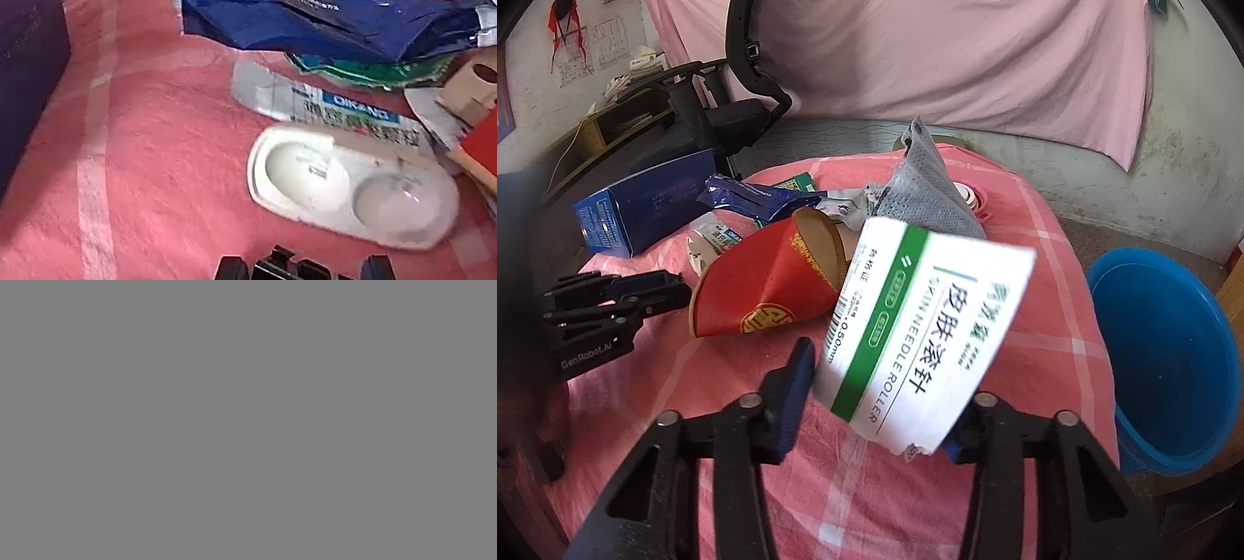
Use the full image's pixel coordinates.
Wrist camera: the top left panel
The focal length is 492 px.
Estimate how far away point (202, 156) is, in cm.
14.4
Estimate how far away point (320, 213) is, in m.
0.125
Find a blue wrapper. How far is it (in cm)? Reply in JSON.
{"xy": [337, 16], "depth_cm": 16.9}
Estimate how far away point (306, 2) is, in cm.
16.5
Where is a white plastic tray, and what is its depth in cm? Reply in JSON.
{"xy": [353, 188], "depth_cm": 12.7}
